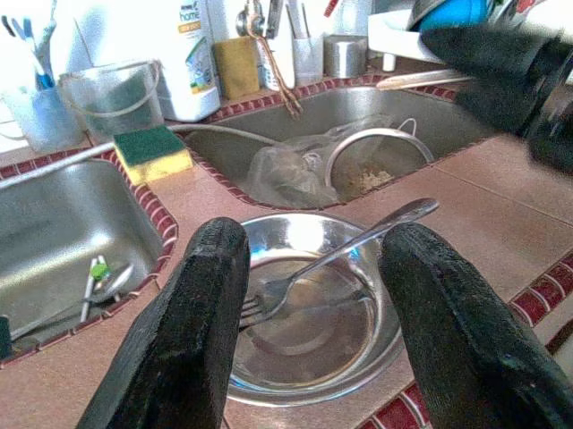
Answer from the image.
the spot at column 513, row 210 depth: 29.2 cm.
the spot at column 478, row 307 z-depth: 6.5 cm.
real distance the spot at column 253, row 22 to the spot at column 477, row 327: 60.7 cm.
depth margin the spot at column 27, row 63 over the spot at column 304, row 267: 18.6 cm.
